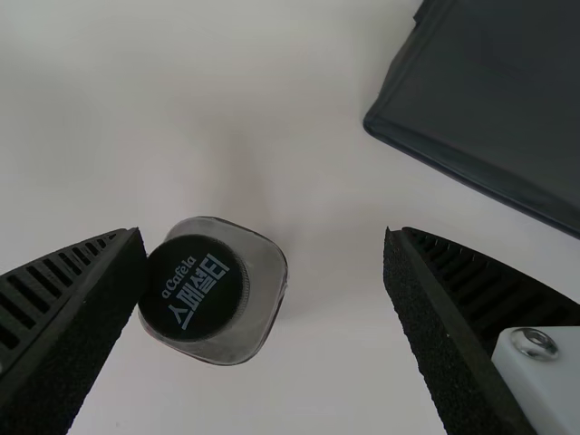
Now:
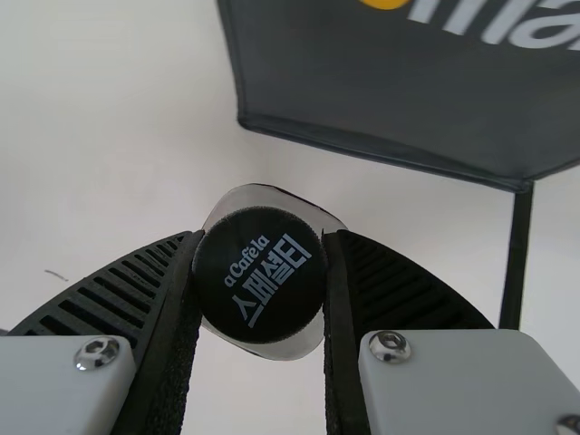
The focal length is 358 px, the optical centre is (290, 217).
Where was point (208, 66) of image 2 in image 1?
[339, 54]
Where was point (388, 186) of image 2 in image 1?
[507, 233]
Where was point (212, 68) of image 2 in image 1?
[342, 57]
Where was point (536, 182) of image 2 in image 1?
out of view
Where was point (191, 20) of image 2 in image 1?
out of view
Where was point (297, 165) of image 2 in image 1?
[415, 186]
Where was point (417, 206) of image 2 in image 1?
[534, 262]
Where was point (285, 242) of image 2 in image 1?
moved
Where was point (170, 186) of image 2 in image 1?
[274, 177]
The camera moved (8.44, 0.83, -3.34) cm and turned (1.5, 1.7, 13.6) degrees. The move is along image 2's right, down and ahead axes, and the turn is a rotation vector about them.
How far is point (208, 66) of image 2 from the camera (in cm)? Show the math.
Same point in image 1: (339, 54)
Lens distortion: small
Without the rotation = (339, 54) rotated by (-1.5, -1.7, -13.6) degrees = (290, 60)
Parallax in x = 290 − 208 = 82 px
Pixels from centre = 290 − 290 = 0 px
Depth = (focal length × move right − pixels from centre × move ahead) ÷ parallax = (358 × 8.44 − 0 × (-3.34)) ÷ 82 = (3021.52 − 0) ÷ 82 = 3021.52 ÷ 82 = 36.8 cm
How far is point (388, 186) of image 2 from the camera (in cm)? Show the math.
Same point in image 1: (507, 233)
Lens distortion: small
Without the rotation = (507, 233) rotated by (-1.5, -1.7, -13.6) degrees = (492, 193)
Parallax in x = 492 − 388 = 104 px
Pixels from centre = 492 − 290 = 202 px
Depth = (focal length × move right − pixels from centre × move ahead) ÷ parallax = (358 × 8.44 − 202 × (-3.34)) ÷ 104 = (3021.52 − (-674.68)) ÷ 104 = 3696.2 ÷ 104 = 35.5 cm
